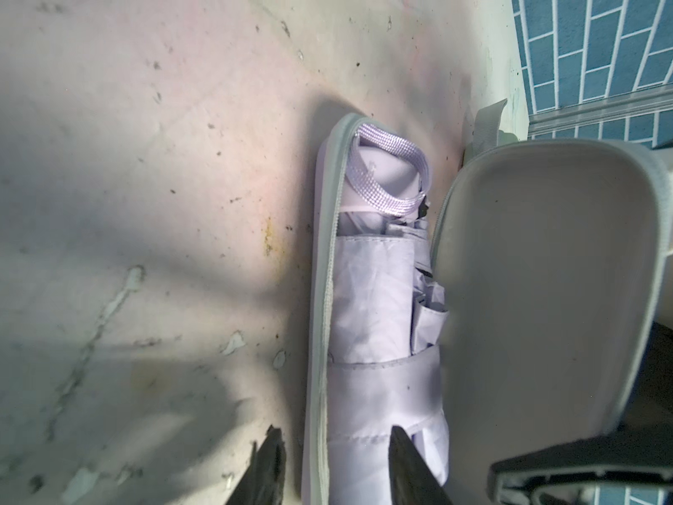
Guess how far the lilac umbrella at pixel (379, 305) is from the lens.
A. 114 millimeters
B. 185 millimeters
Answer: A
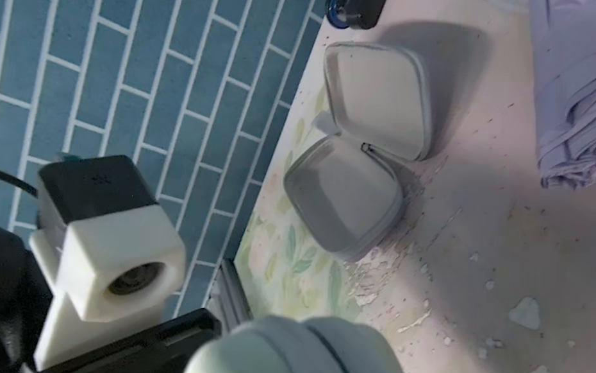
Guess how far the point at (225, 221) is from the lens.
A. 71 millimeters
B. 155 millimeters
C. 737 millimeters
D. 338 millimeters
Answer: C
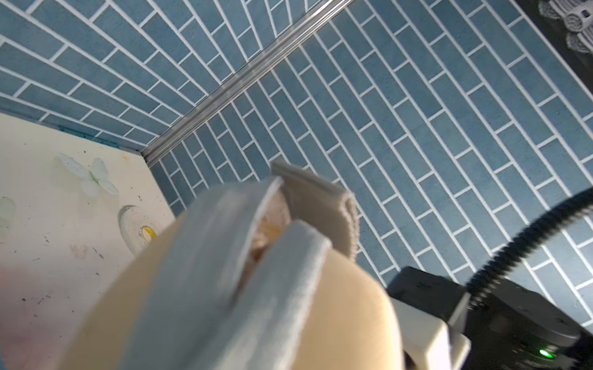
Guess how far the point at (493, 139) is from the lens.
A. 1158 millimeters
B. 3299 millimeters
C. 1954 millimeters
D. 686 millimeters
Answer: D
